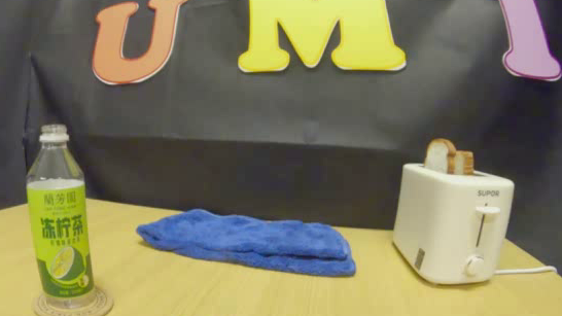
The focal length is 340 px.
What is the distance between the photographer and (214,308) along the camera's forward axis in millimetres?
325

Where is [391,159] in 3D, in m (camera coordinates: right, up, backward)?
(0.225, 0.001, -0.638)

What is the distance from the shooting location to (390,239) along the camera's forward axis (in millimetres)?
625

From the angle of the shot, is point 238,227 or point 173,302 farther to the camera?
point 238,227

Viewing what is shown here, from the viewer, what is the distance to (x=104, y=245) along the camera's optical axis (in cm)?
47.7

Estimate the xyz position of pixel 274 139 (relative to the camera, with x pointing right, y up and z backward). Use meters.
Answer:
(-0.013, 0.045, -0.699)

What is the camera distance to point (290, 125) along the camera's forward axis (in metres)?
0.693

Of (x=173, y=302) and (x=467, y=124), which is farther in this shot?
(x=467, y=124)

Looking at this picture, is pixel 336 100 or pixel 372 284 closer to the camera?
pixel 372 284

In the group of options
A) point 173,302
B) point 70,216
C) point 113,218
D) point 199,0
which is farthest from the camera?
point 199,0

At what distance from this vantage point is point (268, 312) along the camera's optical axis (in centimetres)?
33.0

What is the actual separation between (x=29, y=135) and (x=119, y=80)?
391 millimetres

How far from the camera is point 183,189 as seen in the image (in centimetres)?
75.3

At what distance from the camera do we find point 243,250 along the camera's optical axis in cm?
49.2

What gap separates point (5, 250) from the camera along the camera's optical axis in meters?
0.371

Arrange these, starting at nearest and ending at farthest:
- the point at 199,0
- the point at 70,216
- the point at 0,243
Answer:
the point at 70,216 < the point at 0,243 < the point at 199,0

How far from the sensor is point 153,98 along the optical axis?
0.770m

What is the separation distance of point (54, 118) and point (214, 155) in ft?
1.888

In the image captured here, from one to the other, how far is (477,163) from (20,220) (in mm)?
979

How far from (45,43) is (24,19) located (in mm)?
150

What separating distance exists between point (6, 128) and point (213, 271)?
2.833 feet

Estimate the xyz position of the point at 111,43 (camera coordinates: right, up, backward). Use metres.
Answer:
(-0.468, 0.391, -0.809)

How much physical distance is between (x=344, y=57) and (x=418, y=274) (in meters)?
0.487
